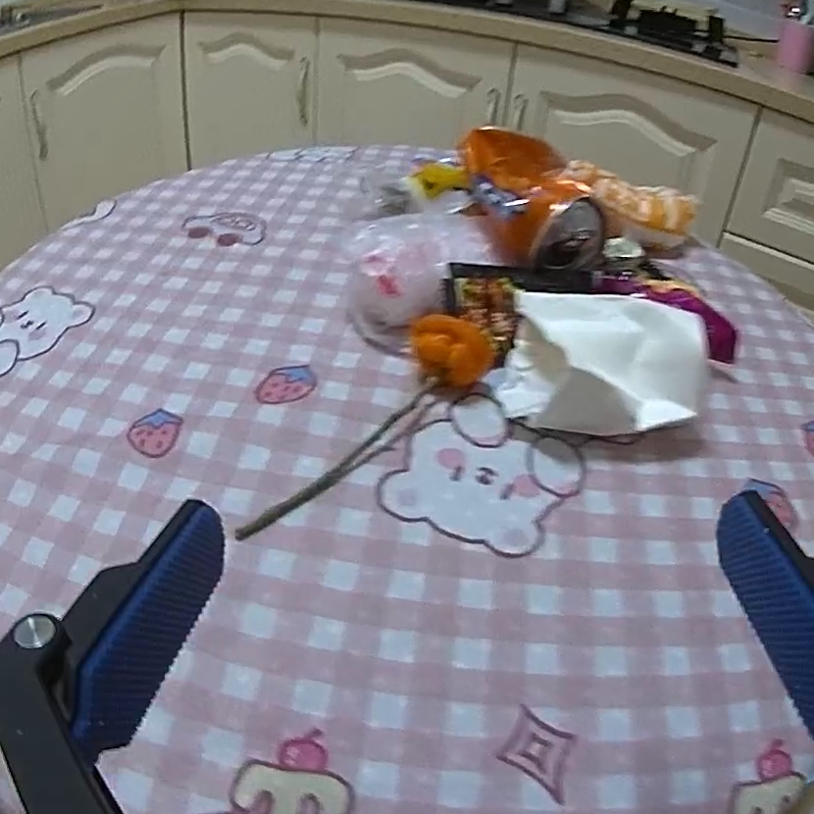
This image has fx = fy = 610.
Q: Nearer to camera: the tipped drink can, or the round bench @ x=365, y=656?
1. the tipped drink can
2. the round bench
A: 2. the round bench
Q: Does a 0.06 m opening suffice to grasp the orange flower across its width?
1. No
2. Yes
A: 2. Yes
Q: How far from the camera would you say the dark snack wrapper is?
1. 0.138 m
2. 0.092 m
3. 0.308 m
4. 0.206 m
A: 3. 0.308 m
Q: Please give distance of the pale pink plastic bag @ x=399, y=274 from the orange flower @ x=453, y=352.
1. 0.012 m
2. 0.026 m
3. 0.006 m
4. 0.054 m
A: 4. 0.054 m
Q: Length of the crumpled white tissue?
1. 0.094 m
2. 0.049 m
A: 1. 0.094 m
